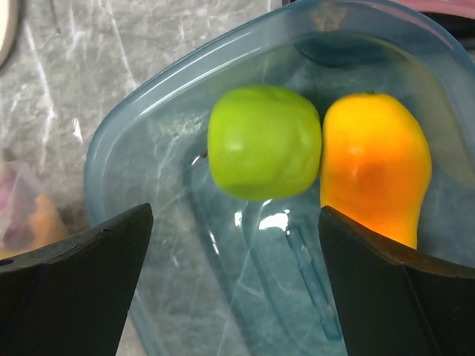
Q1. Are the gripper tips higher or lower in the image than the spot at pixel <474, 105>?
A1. lower

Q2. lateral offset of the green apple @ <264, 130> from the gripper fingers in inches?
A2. right: 0.7 inches

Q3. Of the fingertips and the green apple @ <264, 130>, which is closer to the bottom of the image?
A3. the fingertips

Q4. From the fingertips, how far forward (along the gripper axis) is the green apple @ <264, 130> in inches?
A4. 1.7 inches

